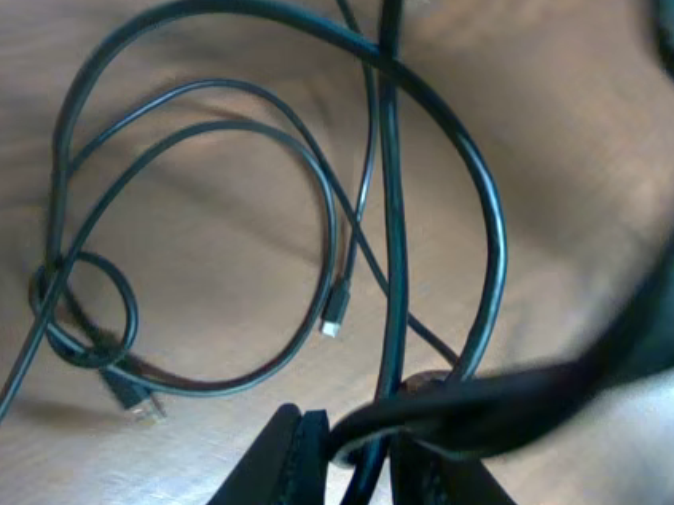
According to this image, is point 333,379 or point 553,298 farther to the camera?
point 553,298

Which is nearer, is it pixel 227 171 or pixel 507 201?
pixel 227 171

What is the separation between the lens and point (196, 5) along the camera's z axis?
0.982ft

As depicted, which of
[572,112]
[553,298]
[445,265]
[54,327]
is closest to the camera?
[54,327]

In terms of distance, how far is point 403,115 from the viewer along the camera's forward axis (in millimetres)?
340

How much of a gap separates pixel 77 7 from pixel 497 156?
10.72 inches

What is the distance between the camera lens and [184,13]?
0.967 ft

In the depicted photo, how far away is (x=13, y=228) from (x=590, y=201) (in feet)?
1.220

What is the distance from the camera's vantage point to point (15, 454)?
0.219 m

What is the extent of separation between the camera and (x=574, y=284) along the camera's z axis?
14.11 inches

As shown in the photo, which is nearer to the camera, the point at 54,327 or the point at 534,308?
the point at 54,327

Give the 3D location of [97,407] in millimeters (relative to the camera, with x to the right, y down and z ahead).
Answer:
(-107, 69, 235)

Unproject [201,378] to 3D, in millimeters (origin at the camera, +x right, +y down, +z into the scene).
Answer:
(-65, 61, 254)

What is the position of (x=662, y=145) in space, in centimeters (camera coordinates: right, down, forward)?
(28.4, -9.3, 43.7)

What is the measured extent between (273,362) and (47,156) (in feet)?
0.489

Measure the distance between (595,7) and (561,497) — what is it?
41.0 cm

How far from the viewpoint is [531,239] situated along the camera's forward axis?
0.354 m

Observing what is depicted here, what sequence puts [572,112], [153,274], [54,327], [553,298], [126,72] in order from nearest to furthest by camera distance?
1. [54,327]
2. [153,274]
3. [126,72]
4. [553,298]
5. [572,112]

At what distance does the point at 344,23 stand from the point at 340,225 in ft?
0.464

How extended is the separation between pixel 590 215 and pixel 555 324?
96 mm

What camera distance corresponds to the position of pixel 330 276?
29.2 cm

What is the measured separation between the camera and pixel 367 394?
0.928ft

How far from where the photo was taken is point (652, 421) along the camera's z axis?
0.353 m
